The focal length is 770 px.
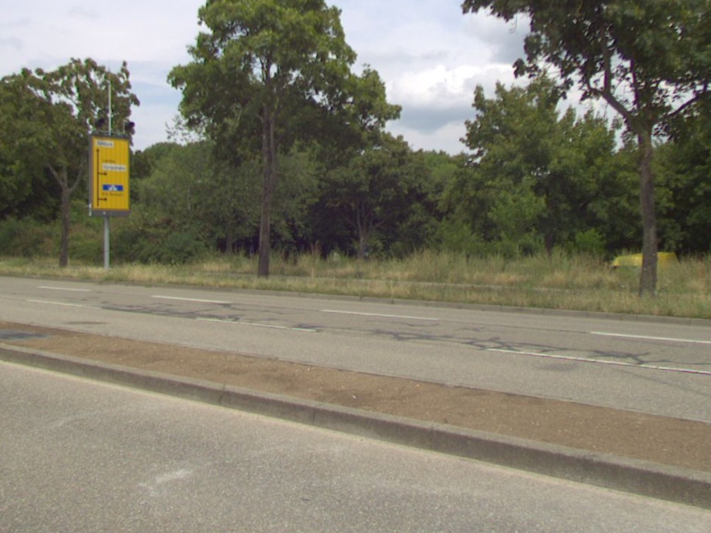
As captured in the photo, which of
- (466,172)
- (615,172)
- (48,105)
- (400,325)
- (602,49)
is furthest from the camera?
(466,172)

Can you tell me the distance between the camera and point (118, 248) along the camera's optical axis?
39244 mm

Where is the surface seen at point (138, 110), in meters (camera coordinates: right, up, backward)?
(-9.92, 6.89, -34.01)

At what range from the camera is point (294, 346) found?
37.0 feet

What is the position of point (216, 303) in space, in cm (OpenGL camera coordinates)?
(-403, -103, -2201)

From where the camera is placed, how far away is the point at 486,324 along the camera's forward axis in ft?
53.3

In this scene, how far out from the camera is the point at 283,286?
25.8 meters

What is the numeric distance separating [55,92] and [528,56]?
75.4 feet

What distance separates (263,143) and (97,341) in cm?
1470

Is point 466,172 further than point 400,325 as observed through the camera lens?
Yes

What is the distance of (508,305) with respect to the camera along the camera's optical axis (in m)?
18.7

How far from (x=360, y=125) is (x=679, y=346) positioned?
50.6ft

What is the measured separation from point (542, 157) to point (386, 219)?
1702cm

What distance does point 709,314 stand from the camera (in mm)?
15932

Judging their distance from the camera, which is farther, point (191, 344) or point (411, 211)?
point (411, 211)

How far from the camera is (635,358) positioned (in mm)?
10966

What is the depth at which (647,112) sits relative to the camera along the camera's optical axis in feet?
59.0

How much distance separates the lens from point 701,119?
1674cm

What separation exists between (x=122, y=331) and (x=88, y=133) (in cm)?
2218

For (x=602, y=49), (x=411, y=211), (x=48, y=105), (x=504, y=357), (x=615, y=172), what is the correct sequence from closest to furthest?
(x=504, y=357) < (x=602, y=49) < (x=48, y=105) < (x=615, y=172) < (x=411, y=211)

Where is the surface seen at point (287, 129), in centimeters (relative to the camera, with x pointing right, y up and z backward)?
(-214, 417, -2365)

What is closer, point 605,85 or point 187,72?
point 605,85

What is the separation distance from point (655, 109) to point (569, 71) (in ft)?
7.12
